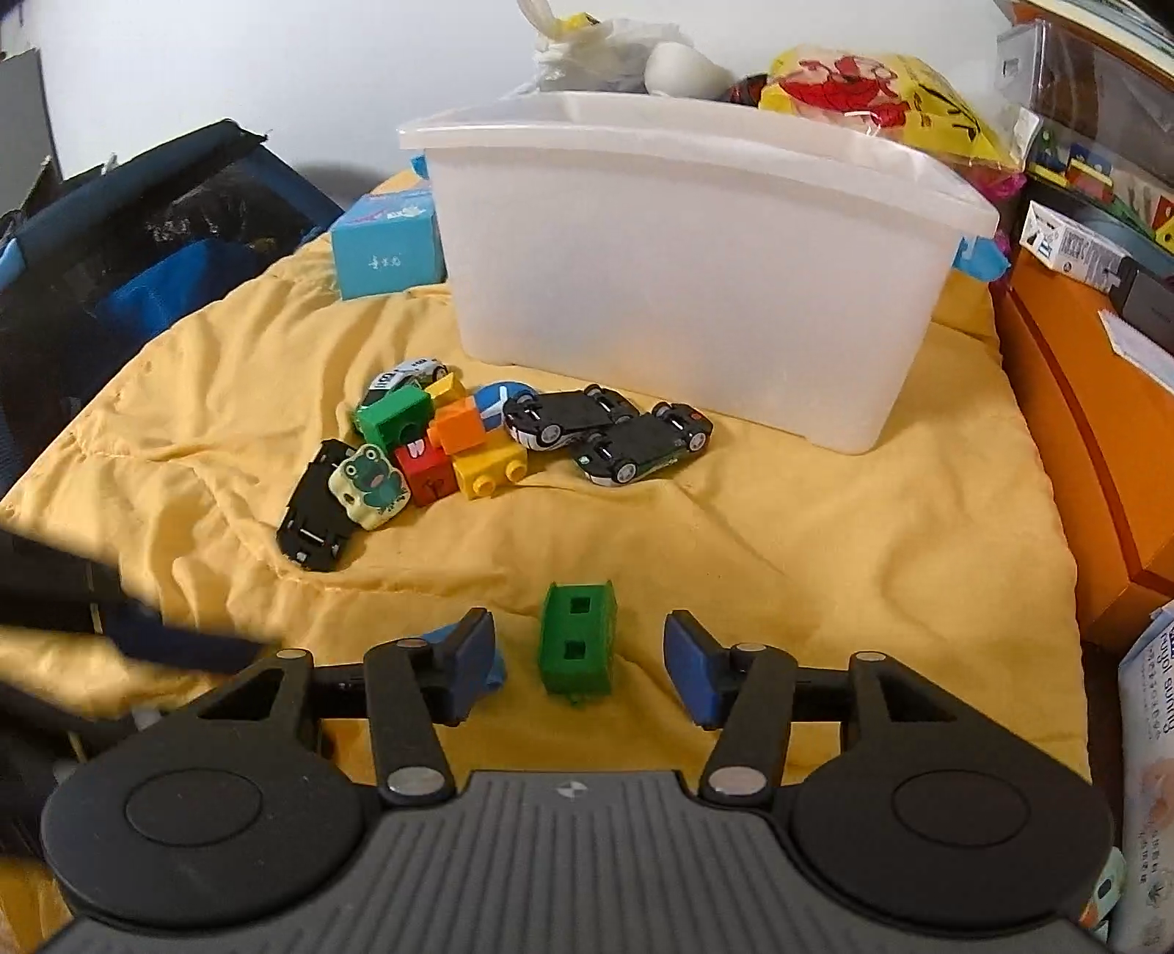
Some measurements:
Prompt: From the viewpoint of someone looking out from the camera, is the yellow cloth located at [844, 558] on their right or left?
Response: right

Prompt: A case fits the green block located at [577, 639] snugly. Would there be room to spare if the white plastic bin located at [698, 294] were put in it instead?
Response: no

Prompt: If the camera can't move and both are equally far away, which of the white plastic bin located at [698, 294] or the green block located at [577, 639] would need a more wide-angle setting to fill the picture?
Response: the white plastic bin

